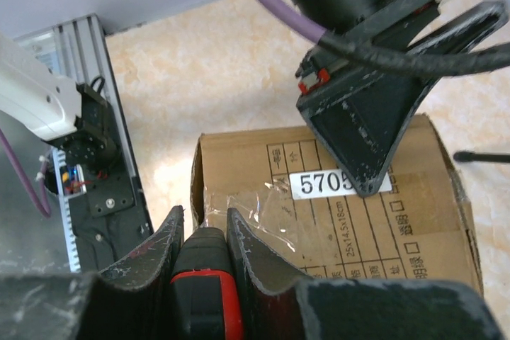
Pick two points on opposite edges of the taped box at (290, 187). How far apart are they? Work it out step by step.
Real size ≈ 19.6 cm
Opposite edges: (192, 178), (470, 206)
Apparent size = √((470 − 192)² + (206 − 178)²) = 279 px
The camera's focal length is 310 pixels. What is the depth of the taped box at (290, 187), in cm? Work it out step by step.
Depth = focal length × real size / apparent size = 310 × 19.6 / 279 = 21.8 cm
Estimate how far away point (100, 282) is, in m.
0.034
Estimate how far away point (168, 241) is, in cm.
9.8
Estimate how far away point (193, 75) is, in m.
0.545
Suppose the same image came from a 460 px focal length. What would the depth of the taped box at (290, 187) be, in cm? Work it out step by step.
Depth = focal length × real size / apparent size = 460 × 19.6 / 279 = 32.3 cm
